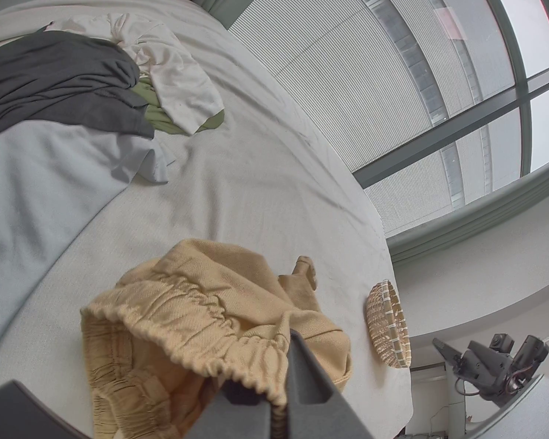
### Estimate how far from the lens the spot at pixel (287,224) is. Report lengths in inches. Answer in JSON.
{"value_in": 14.8}

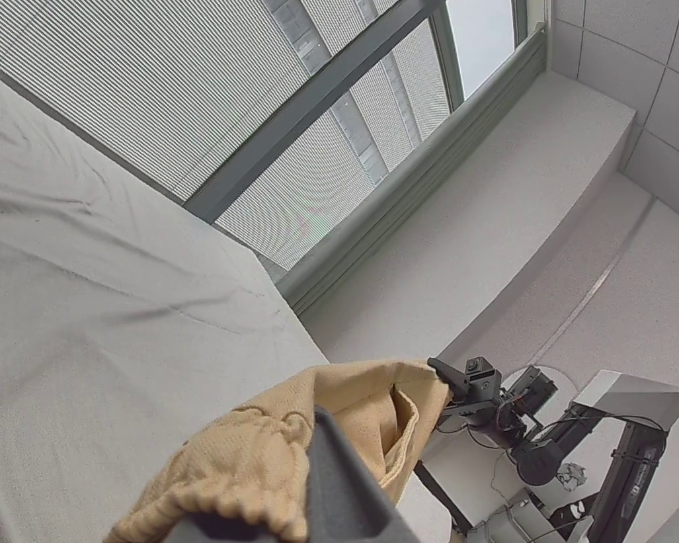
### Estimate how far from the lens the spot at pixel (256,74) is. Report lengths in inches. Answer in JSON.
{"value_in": 49.0}

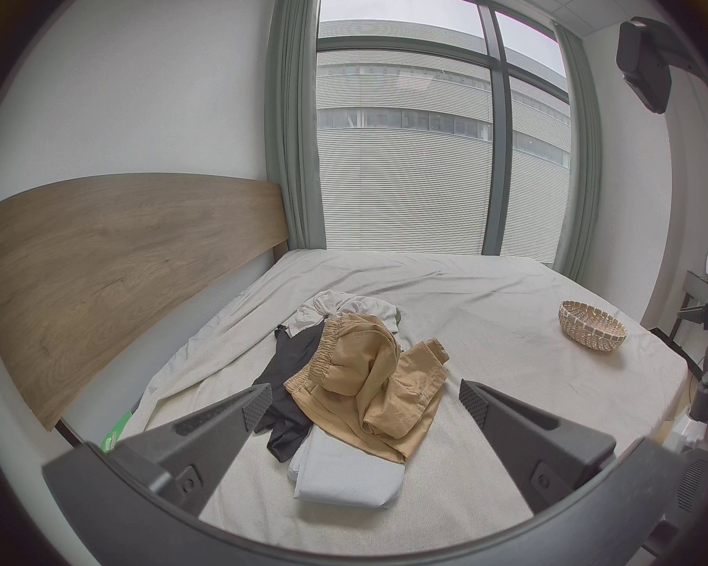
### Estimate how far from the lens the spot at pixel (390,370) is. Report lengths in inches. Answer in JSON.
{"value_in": 12.0}

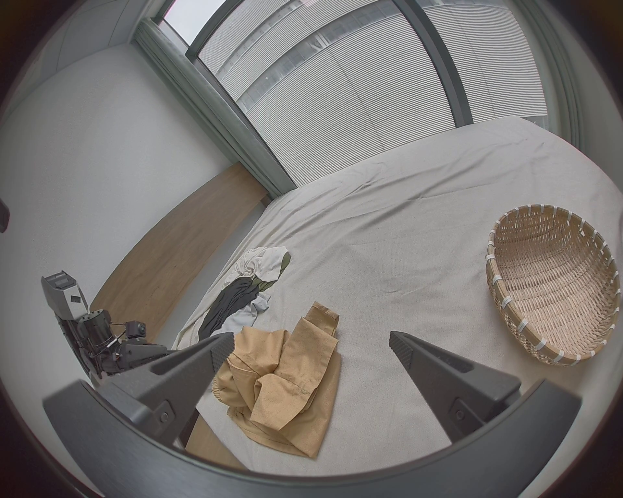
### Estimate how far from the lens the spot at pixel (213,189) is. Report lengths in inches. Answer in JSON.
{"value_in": 43.2}

